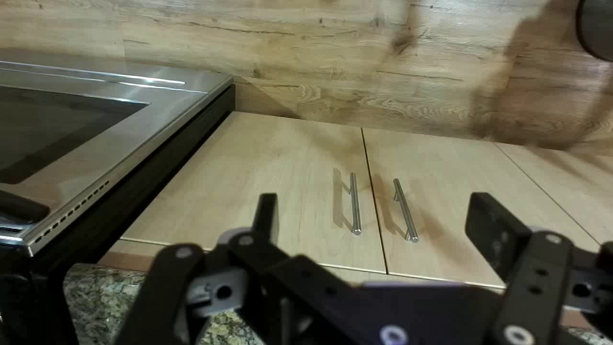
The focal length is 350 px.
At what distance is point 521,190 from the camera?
727 millimetres

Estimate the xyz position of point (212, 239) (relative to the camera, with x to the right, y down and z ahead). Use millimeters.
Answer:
(-137, 95, 501)

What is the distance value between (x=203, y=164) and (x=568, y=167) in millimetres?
871

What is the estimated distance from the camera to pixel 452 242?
21.58 inches

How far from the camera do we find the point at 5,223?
0.355 meters

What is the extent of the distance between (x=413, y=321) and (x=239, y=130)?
833mm

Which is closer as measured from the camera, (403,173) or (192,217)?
(192,217)

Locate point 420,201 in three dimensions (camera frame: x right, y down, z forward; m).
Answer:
(0.208, 0.052, 0.651)

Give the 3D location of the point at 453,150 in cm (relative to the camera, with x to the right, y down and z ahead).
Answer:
(36.9, -5.7, 89.6)

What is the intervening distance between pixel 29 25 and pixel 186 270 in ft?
3.827

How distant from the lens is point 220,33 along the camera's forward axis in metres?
0.914

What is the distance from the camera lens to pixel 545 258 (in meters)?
0.104

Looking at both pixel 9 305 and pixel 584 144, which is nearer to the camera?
pixel 9 305

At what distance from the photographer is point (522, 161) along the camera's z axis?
2.871 ft

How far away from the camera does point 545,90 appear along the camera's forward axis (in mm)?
926

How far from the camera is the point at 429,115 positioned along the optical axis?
0.974 metres

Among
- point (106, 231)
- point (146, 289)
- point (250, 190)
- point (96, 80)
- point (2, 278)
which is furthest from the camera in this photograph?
point (96, 80)

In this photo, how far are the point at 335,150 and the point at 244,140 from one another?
217 mm

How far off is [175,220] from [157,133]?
16.0cm

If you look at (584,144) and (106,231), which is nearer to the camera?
(106,231)

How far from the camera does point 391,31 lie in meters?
0.888

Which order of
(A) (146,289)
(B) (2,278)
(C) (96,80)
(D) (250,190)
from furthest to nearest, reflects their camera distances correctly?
(C) (96,80), (D) (250,190), (B) (2,278), (A) (146,289)

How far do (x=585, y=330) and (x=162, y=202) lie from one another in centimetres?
58.5
